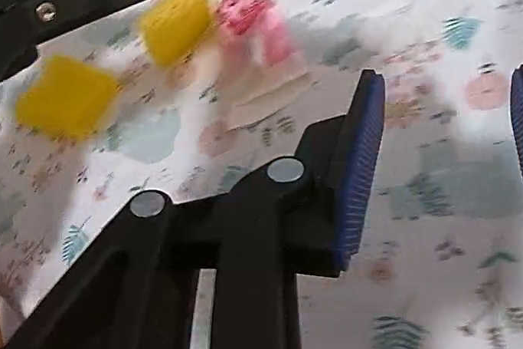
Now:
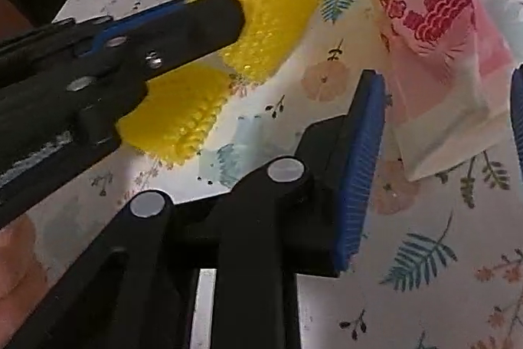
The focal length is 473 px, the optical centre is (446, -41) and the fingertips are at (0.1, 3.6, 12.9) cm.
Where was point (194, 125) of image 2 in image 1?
[90, 110]
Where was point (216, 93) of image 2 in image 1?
[105, 86]
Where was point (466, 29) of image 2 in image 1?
[259, 26]
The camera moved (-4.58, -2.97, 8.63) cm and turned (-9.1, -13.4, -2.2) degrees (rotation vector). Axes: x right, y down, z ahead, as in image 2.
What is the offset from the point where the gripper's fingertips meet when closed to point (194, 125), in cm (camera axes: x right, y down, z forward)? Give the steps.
In image 1: (90, 110)
Lens distortion: too large to triangulate
Depth by eye ≈ 18.1 cm
Right of the camera ≈ -11.3 cm
Down from the camera ≈ 7.5 cm
Offset = (right, down, depth) - fingertips = (-11.3, 7.5, 18.1) - (0.1, 3.6, 12.9) = (-11.4, 3.9, 5.2) cm
Between the fingers? no
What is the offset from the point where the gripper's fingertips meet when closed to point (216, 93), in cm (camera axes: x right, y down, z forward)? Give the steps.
In image 1: (105, 86)
Lens distortion: too large to triangulate
Depth by eye ≈ 19.5 cm
Right of the camera ≈ -10.7 cm
Down from the camera ≈ 6.2 cm
Offset = (right, down, depth) - fingertips = (-10.7, 6.2, 19.5) - (0.1, 3.6, 12.9) = (-10.8, 2.6, 6.6) cm
Between the fingers? no
